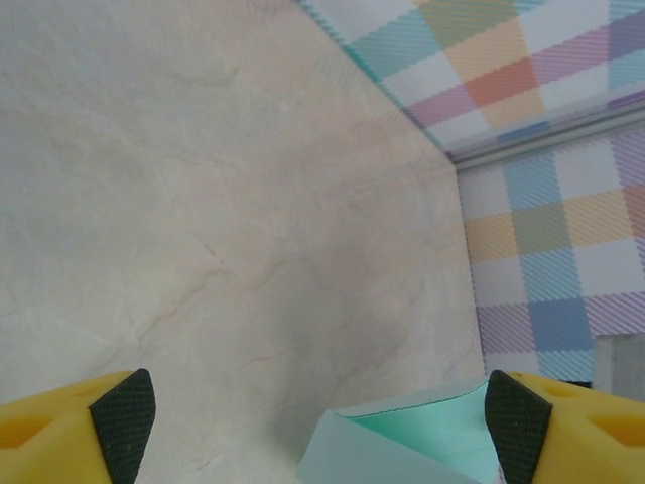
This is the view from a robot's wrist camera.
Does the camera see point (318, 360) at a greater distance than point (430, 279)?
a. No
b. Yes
a
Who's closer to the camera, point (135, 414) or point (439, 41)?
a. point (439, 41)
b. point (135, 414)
b
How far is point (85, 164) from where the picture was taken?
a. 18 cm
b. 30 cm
a
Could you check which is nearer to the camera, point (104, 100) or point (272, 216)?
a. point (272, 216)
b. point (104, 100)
b
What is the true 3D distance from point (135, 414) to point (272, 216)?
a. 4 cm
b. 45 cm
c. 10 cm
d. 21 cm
d
